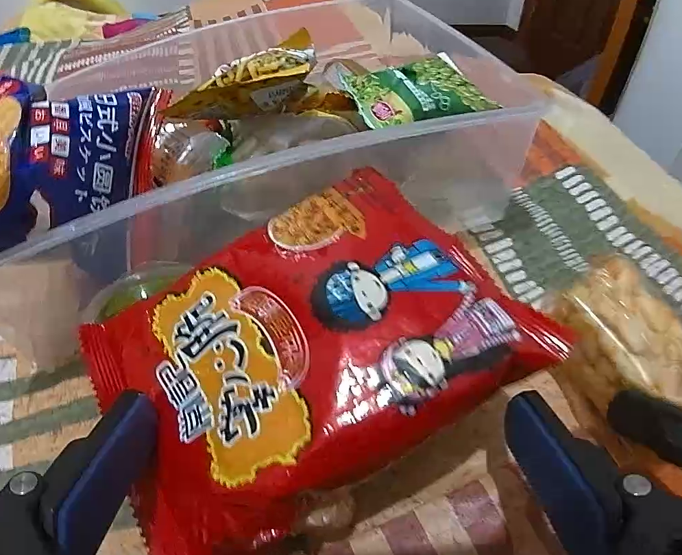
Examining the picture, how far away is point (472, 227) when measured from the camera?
0.203m

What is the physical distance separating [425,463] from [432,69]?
6.90 inches

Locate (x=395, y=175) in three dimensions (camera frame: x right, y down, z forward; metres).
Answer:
(0.020, -0.038, 0.154)

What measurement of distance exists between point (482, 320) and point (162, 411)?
0.086 metres

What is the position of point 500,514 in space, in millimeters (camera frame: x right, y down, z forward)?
(53, 78, 116)

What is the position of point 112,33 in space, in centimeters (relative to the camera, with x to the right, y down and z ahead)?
(-40.3, -43.1, 57.4)

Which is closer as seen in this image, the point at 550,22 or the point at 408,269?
the point at 408,269

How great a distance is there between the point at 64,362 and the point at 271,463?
5.56 inches

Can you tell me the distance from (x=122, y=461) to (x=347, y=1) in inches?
10.58

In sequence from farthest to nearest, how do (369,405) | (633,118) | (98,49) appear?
(633,118) > (98,49) > (369,405)

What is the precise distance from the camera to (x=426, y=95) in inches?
6.69

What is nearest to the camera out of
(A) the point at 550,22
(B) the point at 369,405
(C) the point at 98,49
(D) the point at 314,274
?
(B) the point at 369,405

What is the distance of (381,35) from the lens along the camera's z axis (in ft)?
0.828

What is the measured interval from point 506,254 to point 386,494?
0.124 m

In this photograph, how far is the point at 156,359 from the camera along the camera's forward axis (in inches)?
4.35

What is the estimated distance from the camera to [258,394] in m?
0.097

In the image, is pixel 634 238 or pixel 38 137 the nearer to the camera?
pixel 38 137

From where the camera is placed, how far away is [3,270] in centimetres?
11.6

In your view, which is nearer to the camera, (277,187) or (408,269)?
(408,269)

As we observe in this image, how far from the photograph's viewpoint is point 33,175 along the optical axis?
4.31 inches

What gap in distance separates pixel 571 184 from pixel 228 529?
23.3 cm

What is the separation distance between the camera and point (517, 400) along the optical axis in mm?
96

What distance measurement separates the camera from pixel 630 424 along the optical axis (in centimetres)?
10.7
